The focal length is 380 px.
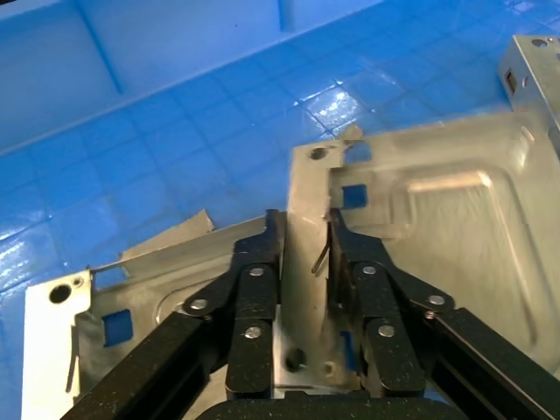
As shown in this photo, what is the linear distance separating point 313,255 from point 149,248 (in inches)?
4.46

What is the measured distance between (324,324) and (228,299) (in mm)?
45

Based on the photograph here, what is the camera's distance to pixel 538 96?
0.233m

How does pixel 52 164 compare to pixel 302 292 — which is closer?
pixel 302 292

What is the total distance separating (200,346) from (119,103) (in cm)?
25.8

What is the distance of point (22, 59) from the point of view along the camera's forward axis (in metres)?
0.248

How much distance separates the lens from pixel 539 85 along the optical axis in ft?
0.769

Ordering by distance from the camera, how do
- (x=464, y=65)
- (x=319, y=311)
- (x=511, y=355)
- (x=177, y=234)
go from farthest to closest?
(x=464, y=65)
(x=177, y=234)
(x=319, y=311)
(x=511, y=355)

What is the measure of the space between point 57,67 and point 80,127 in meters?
0.047

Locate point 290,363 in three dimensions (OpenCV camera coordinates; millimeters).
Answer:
(4, 56, 138)

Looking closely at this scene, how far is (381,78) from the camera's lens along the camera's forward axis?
30.0 centimetres

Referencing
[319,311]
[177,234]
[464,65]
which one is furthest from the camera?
[464,65]

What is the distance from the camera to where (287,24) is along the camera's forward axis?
330 mm

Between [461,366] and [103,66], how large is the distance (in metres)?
0.291

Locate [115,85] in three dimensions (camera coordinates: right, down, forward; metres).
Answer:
(-0.126, -0.096, 0.291)

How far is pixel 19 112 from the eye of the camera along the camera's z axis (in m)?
0.269

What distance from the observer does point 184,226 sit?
0.230 meters

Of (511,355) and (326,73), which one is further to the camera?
(326,73)

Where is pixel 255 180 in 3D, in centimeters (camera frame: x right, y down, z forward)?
(-1.6, -1.9, 24.9)

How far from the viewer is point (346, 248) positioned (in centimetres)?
13.3

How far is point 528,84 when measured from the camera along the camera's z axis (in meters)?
0.245

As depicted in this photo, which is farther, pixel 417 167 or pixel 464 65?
pixel 464 65

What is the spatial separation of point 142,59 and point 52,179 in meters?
0.111
